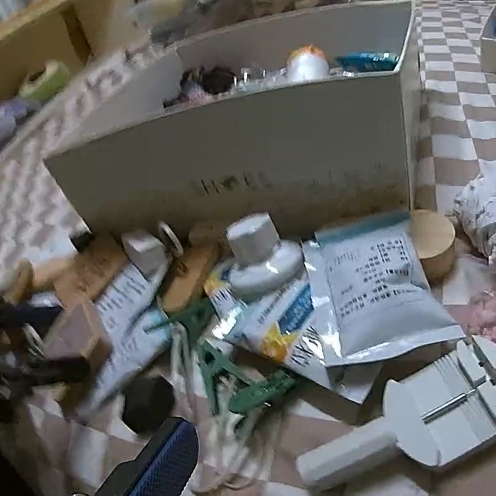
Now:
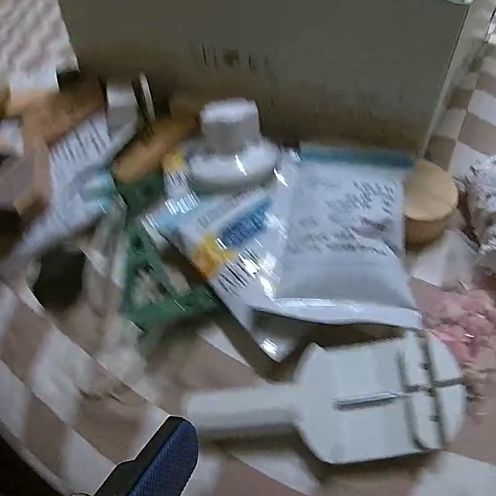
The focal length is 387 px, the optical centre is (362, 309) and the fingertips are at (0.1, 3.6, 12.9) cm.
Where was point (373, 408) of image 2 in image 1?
[452, 411]
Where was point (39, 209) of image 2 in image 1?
[104, 353]
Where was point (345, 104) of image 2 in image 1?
[337, 189]
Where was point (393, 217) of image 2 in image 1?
[411, 262]
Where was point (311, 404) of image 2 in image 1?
[401, 427]
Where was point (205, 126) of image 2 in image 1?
[232, 246]
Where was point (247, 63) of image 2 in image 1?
[244, 183]
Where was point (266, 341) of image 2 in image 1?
[348, 391]
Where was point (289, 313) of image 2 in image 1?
[359, 361]
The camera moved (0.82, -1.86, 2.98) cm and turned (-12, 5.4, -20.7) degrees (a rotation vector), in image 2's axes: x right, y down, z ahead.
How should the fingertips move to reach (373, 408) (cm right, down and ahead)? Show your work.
Same point in image 1: (452, 411)
Lens distortion: small
Without the rotation = (452, 411) rotated by (12, -5.4, 20.7) degrees = (387, 346)
Shift in y = 346 - 408 = -62 px
Pixels from centre = 346 - 309 = 37 px
Depth = (focal length × move down - pixels from centre × move ahead) / shift = (387 × (-1.86) - 37 × 2.98) / (-62) = (-719.82 - 110.26) / (-62) = -830.08 / (-62) = 13.4 cm
Right of the camera = (x - centre x) × depth / focal length = (373 - 362) × 13.4 / 387 = 0.4 cm
Down from the camera = (y - centre y) × depth / focal length = (408 - 309) × 13.4 / 387 = 3.4 cm
Offset = (right, down, depth) - fingertips = (0.4, 3.4, 13.4) - (0.1, 3.6, 12.9) = (0.3, -0.2, 0.5) cm
Between the fingers? yes
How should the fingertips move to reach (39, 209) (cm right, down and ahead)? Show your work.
Same point in image 1: (104, 353)
Lens distortion: too large to triangulate
Estimated depth ≈ 16.4 cm
Right of the camera ≈ -19.2 cm
Down from the camera ≈ -6.0 cm
Offset = (right, down, depth) - fingertips = (-19.2, -6.0, 16.4) - (0.1, 3.6, 12.9) = (-19.3, -9.6, 3.5) cm
Between the fingers? no
